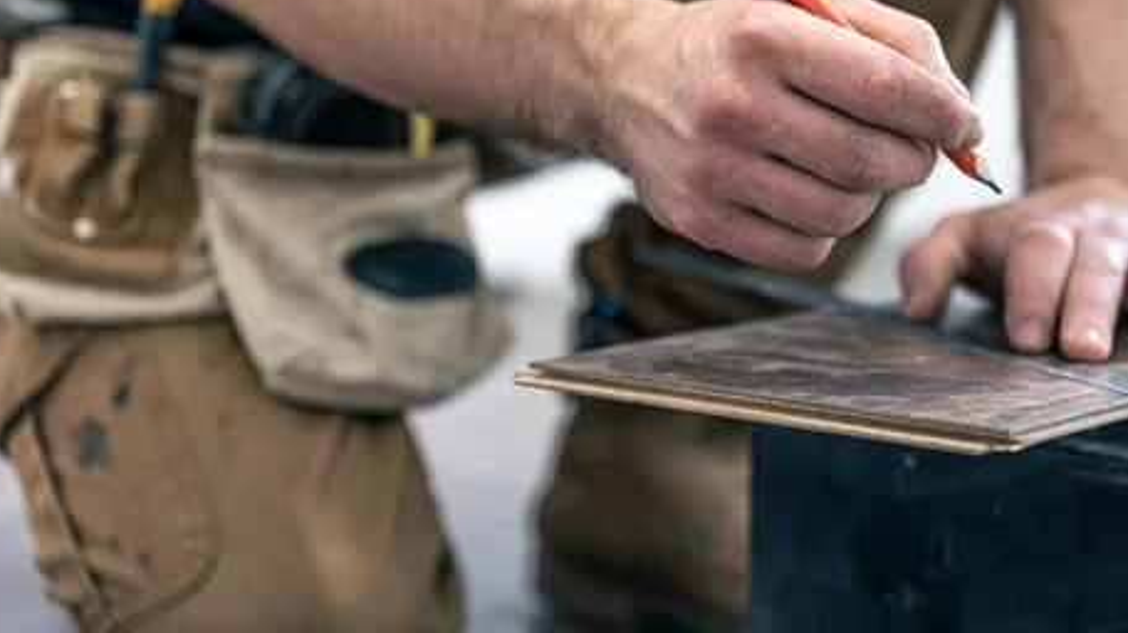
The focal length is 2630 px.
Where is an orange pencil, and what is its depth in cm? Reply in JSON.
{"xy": [829, 13], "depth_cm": 95.2}
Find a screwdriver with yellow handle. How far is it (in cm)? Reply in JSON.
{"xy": [157, 23], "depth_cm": 129.3}
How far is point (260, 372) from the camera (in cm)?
127.3
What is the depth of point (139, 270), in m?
1.275
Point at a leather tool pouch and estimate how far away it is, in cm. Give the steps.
Position in the image: (90, 189)
Edge pixels: (72, 30), (102, 320)
Apparent size = sqrt((102 - 72)^2 + (320 - 30)^2) = 292 px
Actual size ≈ 14.1 cm
Distance from the camera = focal length * actual size / apparent size = 2630 * 14.1 / 292 = 127.0 cm
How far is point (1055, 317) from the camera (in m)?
1.077
